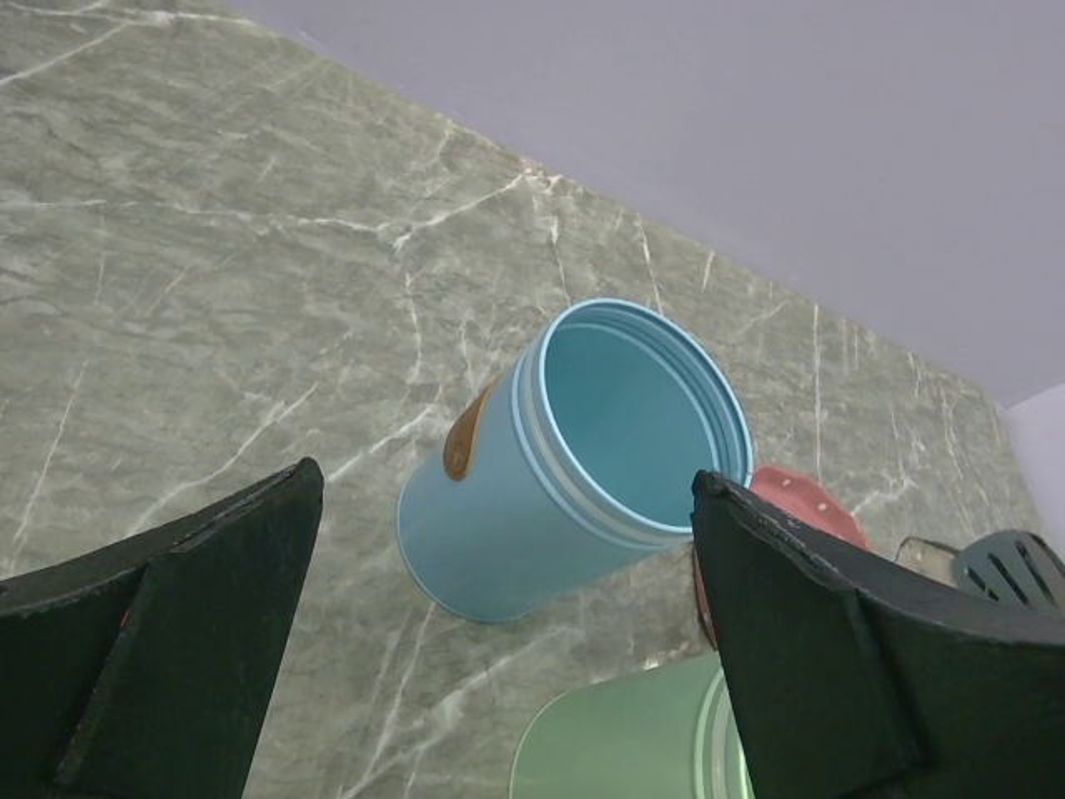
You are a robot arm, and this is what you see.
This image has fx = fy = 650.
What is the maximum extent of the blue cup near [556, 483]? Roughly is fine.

0.18 m.

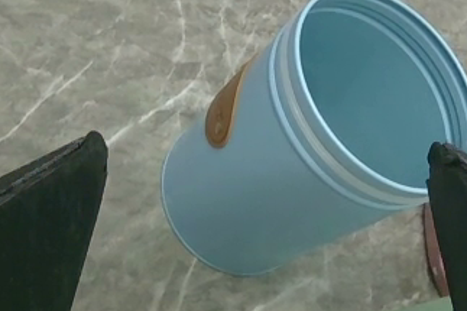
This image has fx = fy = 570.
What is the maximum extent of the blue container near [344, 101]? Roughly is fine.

0.18 m.

